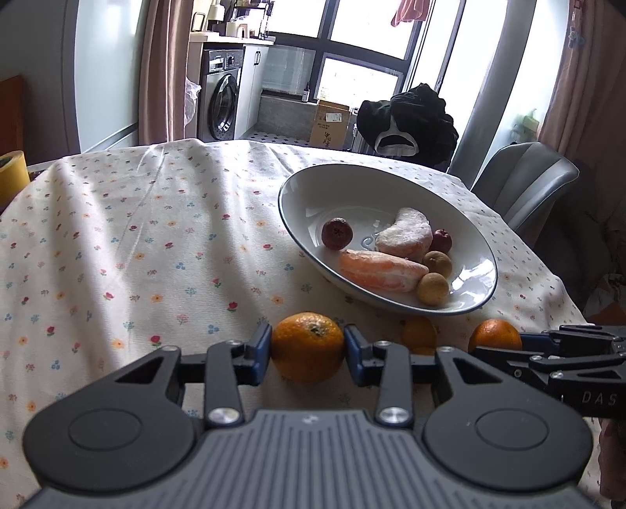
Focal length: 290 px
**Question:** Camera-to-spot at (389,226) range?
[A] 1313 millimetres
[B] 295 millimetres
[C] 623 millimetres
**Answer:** [B] 295 millimetres

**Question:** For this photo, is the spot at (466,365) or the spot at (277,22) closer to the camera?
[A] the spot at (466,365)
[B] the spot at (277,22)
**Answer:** [A] the spot at (466,365)

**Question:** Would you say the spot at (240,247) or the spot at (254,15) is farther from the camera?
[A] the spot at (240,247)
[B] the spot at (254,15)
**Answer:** [B] the spot at (254,15)

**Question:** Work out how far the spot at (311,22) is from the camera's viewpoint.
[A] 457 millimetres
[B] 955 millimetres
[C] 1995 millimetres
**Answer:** [C] 1995 millimetres

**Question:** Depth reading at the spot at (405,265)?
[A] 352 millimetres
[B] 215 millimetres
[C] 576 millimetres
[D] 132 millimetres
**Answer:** [B] 215 millimetres

